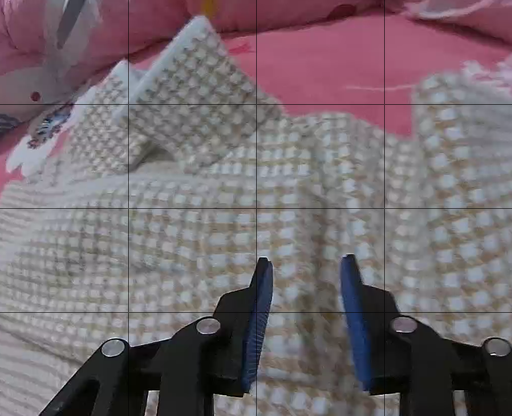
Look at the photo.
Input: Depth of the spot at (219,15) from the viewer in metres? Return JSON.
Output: {"estimate_m": 0.363}
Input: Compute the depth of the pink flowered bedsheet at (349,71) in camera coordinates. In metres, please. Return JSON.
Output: {"estimate_m": 0.248}
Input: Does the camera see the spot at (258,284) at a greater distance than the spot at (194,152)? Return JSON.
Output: {"estimate": false}
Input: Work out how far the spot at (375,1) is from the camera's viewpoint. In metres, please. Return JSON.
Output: {"estimate_m": 0.315}
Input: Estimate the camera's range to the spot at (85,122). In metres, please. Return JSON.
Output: {"estimate_m": 0.254}
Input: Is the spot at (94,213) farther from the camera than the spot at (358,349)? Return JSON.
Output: {"estimate": true}
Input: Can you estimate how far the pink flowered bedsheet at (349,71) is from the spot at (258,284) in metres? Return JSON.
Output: {"estimate_m": 0.221}
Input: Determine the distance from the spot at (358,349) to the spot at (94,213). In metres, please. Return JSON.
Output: {"estimate_m": 0.174}
